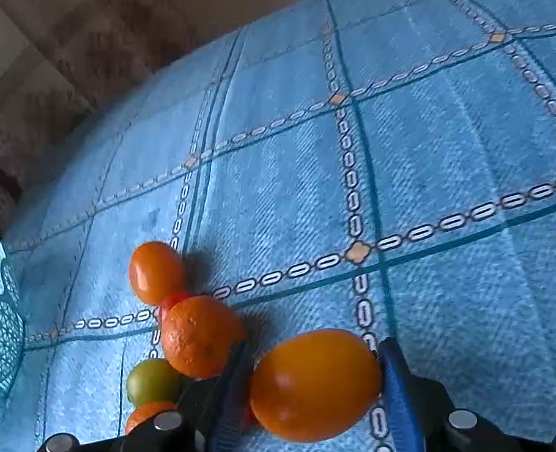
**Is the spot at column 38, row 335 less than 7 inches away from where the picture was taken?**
nope

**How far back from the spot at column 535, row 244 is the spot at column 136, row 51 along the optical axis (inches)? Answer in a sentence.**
The spot at column 136, row 51 sits deeper in the scene than the spot at column 535, row 244, by 25.4 inches.

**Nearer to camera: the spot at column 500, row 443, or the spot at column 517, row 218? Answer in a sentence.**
The spot at column 500, row 443 and the spot at column 517, row 218 differ in depth, and the closer of them is the spot at column 500, row 443.

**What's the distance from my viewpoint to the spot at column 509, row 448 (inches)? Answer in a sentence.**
The depth at the spot at column 509, row 448 is 2.3 inches.

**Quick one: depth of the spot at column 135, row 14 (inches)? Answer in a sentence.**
The spot at column 135, row 14 is at a depth of 36.0 inches.

